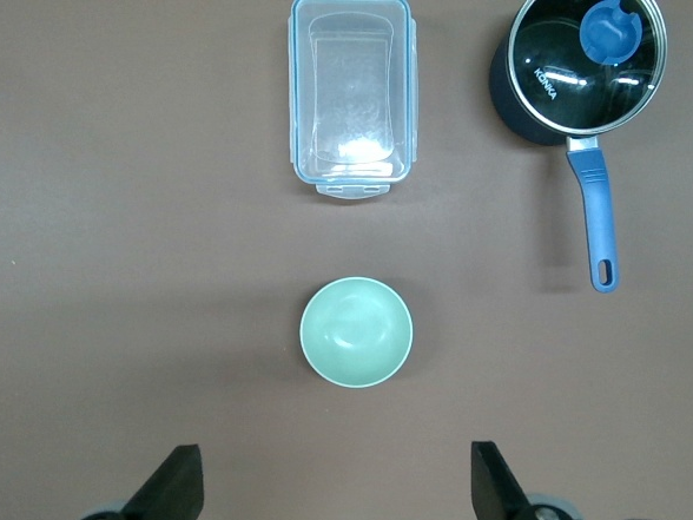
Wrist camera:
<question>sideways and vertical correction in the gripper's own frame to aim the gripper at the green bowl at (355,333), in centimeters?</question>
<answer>left: 0.1 cm / down: 5.4 cm</answer>
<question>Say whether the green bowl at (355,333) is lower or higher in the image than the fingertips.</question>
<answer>higher</answer>
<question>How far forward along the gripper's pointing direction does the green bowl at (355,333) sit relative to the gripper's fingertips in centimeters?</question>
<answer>~43.2 cm</answer>
